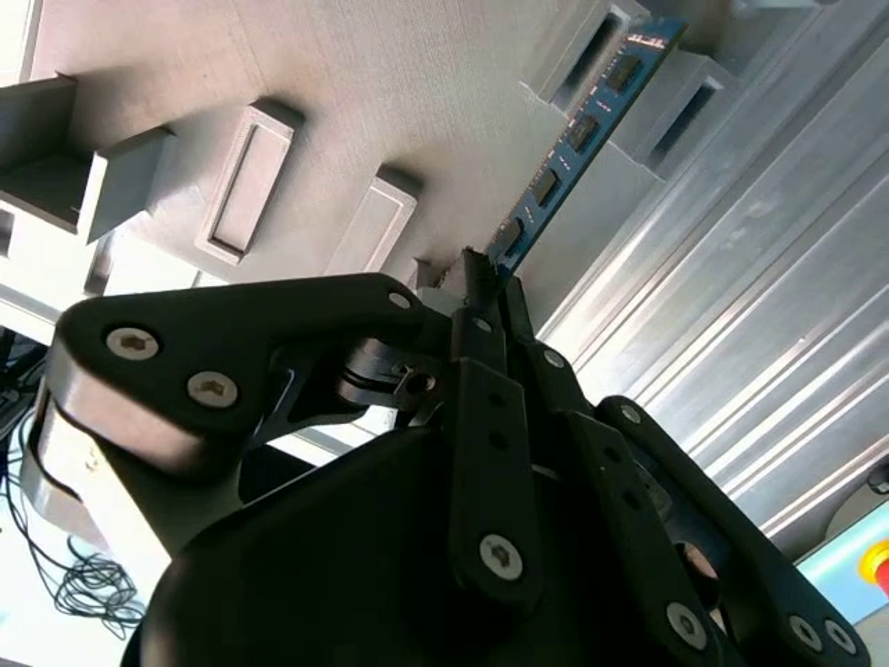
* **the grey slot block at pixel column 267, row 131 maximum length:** 61 millimetres
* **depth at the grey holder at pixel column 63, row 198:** 183 millimetres
